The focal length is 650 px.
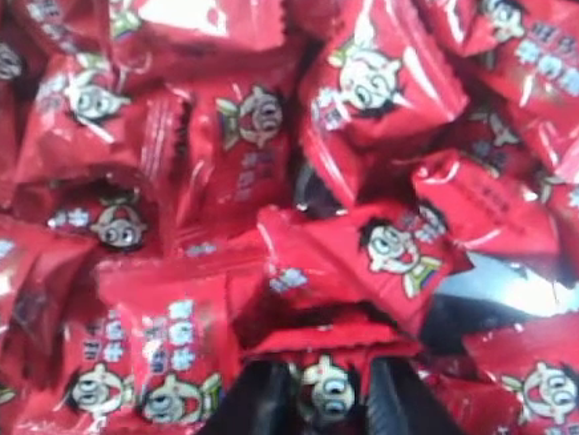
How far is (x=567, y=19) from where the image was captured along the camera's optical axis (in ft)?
0.389

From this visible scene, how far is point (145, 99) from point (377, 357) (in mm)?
68

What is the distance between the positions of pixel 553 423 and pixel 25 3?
5.59 inches

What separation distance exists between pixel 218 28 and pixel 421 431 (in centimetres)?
7.6

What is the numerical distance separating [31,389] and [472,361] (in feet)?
0.322

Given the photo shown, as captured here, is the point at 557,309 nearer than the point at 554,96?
No

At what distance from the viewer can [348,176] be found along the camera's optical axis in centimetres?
12.9

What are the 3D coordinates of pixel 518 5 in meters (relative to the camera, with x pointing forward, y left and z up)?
(0.120, -0.043, 0.039)

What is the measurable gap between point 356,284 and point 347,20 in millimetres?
49

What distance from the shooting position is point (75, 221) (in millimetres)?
151

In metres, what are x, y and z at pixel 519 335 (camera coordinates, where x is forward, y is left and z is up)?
(0.145, -0.052, -0.027)

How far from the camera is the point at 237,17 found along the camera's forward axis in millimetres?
117

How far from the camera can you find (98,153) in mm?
131

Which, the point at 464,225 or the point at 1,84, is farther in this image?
the point at 1,84

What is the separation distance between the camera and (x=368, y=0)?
11.9cm

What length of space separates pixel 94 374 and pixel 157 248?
3.1 centimetres

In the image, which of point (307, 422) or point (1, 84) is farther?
point (1, 84)

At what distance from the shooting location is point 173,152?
0.133m

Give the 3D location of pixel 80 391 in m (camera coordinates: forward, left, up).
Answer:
(0.148, 0.046, -0.038)

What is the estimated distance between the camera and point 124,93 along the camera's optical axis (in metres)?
0.133

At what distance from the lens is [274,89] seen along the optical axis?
0.434 ft
